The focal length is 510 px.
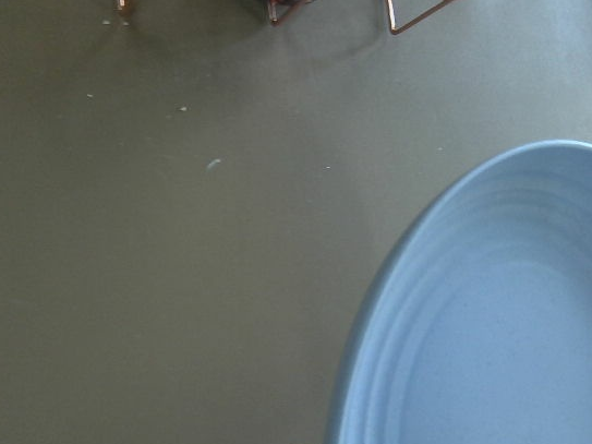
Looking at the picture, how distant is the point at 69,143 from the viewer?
0.256 metres

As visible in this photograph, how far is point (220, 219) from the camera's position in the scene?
11.36 inches

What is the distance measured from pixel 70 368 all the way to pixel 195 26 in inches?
7.71

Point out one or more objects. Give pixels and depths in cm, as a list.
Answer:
- periwinkle plate (506,327): 21.9 cm

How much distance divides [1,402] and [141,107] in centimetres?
16.0

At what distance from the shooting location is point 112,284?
0.851 feet

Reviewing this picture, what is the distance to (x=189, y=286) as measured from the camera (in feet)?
0.910

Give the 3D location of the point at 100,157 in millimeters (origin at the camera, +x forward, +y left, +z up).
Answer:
(262, 102, 34)

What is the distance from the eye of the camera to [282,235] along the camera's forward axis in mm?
306

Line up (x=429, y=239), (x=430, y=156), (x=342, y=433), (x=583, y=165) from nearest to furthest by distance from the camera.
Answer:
(x=342, y=433)
(x=429, y=239)
(x=583, y=165)
(x=430, y=156)

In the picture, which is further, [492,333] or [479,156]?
[479,156]

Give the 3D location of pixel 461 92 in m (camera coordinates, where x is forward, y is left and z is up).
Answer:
(0.373, -0.122, 0.095)

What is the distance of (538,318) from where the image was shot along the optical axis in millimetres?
227

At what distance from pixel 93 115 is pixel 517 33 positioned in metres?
0.327

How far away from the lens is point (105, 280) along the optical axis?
0.846ft

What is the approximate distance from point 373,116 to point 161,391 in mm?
213

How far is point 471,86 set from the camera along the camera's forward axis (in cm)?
37.7

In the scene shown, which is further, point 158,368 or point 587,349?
point 158,368
